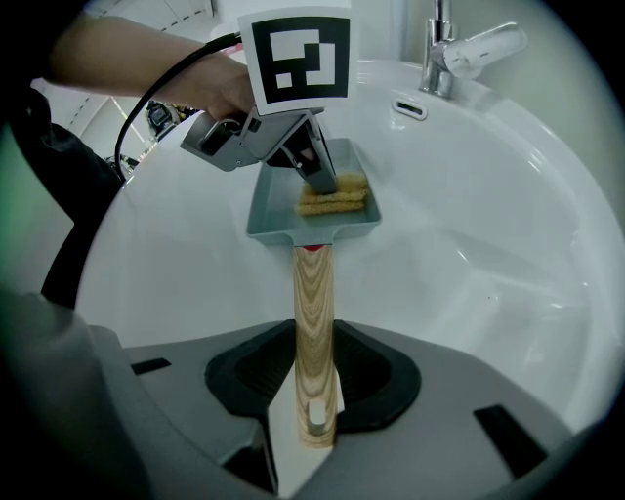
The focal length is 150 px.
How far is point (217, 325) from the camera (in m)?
0.16
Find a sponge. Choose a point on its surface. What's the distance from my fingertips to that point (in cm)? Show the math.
Where the fingertips would meet: at (304, 318), depth ≈ 10.7 cm
Sponge: at (353, 191), depth ≈ 18.5 cm
Ahead = object depth - fingertip depth = 18.5 - 10.7 = 7.8 cm
Right of the fingertips ≈ 5.9 cm
Down from the fingertips ≈ -13.0 cm
Total distance = √(ahead² + right² + down²) = √(7.8² + 5.9² + (-13.0)²) = 16.3 cm
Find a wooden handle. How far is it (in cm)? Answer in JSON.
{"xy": [315, 379], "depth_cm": 9.8}
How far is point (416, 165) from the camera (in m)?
0.16
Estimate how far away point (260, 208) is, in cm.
20.3
